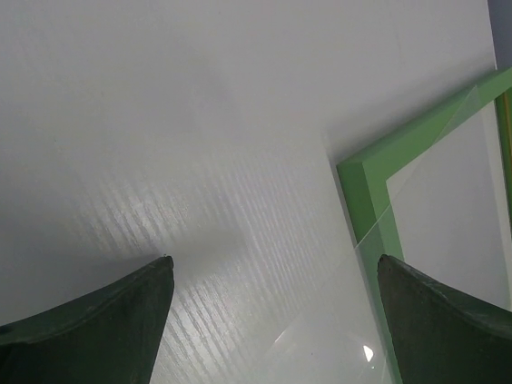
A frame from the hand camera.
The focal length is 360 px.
Relative to the jaws, the side-to-side position of the sheet seen at 348,364 is 45 mm right.
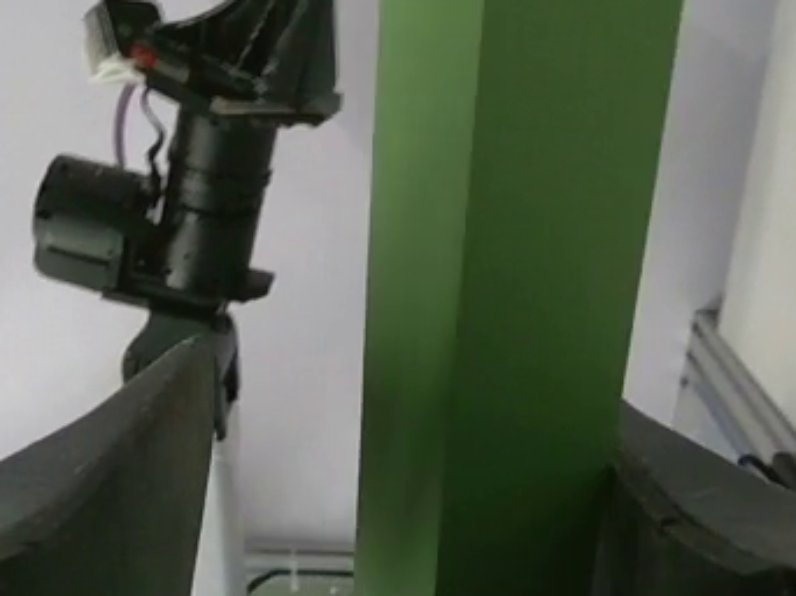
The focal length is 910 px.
Relative to the jaws, the side-to-side position of the green bar seen at 538,152 is 16 mm right.
